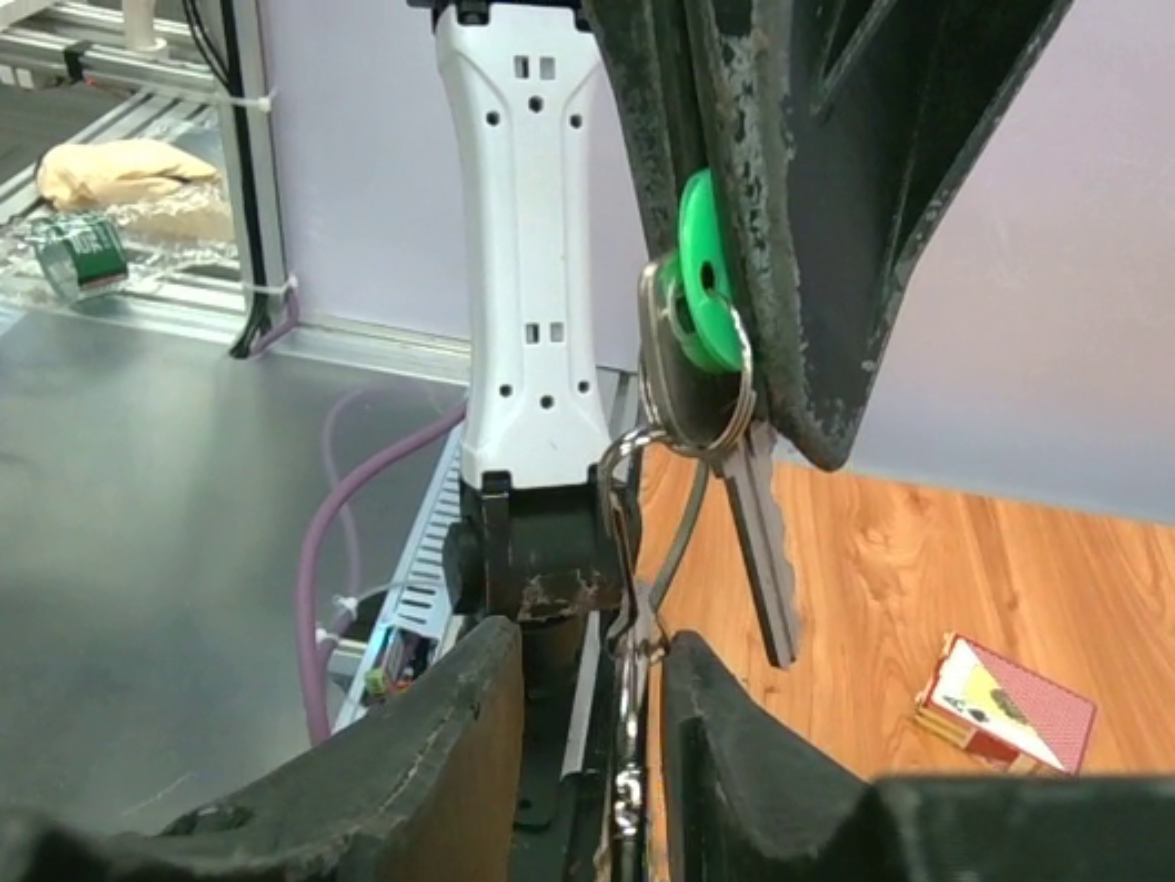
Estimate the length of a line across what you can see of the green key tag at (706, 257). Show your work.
True size ≈ 2.1 cm
Edge pixels: (702, 172), (713, 371)
Size in the image = √((713 - 702)² + (371 - 172)²) = 199 px
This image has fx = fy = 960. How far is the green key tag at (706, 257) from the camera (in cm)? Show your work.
Distance = focal length · true size / size in the image = 960 · 2.1 / 199 = 10.1 cm
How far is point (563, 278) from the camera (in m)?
0.405
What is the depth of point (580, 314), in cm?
41.1
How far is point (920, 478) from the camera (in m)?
0.798
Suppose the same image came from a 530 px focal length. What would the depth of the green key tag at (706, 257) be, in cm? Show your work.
Distance = focal length · true size / size in the image = 530 · 2.1 / 199 = 5.6 cm
